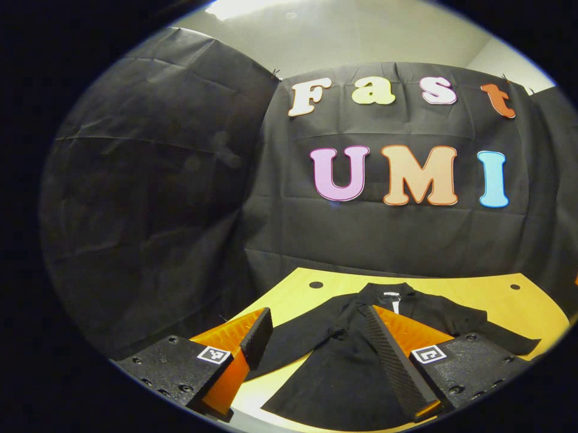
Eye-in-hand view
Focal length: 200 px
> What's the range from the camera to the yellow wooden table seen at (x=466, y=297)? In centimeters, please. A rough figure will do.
34 cm
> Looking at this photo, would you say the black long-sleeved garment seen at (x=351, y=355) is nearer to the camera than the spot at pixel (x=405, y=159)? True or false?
true
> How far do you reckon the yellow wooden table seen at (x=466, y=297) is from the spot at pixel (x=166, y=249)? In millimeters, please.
1026 mm
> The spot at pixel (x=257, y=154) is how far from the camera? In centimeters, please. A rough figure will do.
103 cm
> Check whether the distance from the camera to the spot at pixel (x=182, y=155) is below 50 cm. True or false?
false
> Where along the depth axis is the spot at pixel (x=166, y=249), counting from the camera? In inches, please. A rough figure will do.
23 in
